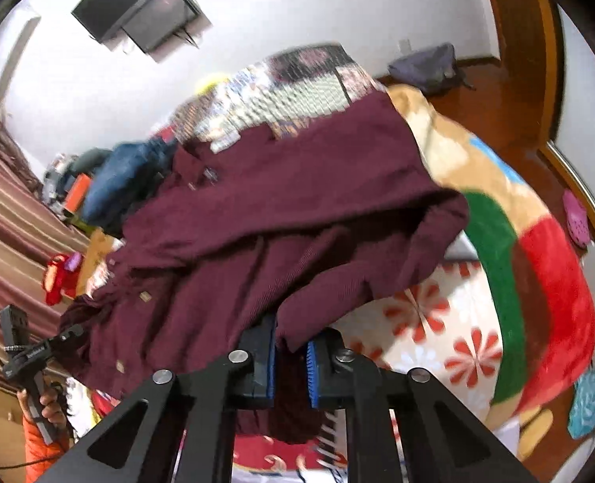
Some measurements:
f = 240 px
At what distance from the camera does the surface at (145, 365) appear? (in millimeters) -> Looks like 158 millimeters.
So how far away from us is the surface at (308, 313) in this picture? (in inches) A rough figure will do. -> 4 inches from the camera.
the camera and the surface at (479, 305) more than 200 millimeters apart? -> no
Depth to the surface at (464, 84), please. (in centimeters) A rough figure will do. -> Somewhere near 101 centimeters.
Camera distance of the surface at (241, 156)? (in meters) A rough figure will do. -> Depth: 0.38 meters.
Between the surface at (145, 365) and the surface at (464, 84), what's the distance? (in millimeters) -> Roughly 1826 millimeters.
